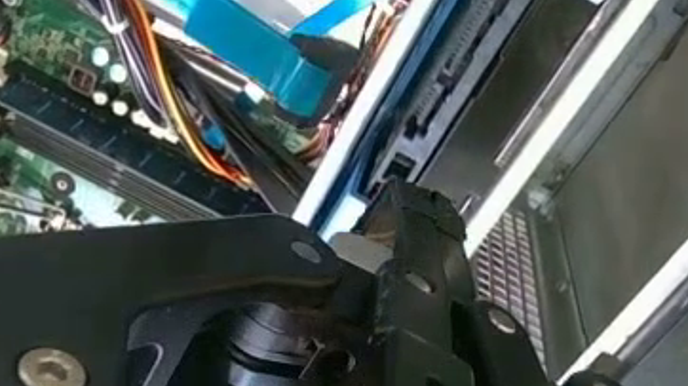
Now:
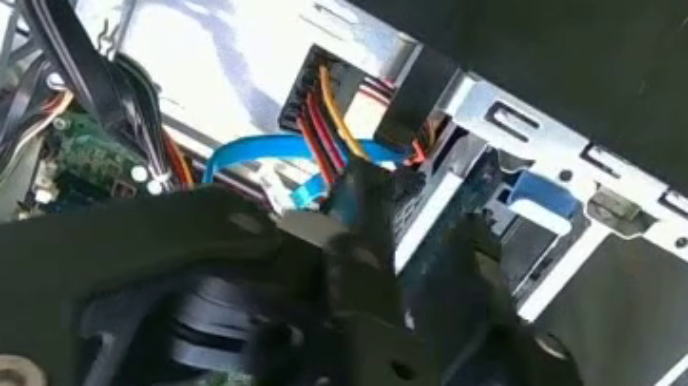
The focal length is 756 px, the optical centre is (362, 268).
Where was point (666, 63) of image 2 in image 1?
out of view
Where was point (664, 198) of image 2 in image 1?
out of view
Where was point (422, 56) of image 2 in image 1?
out of view
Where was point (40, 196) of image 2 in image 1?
out of view
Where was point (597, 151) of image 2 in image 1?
out of view
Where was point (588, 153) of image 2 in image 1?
out of view
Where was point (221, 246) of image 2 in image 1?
on the gripper
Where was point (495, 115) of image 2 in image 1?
out of view
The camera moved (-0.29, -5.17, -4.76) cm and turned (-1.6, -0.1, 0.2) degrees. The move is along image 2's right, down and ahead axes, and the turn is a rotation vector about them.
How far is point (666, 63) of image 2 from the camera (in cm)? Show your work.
Match in image 1: out of view, so can't triangulate
Depth by eye ~ 15.5 cm
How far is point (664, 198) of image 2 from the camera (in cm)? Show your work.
Match in image 1: out of view, so can't triangulate
Depth by eye ~ 17.7 cm
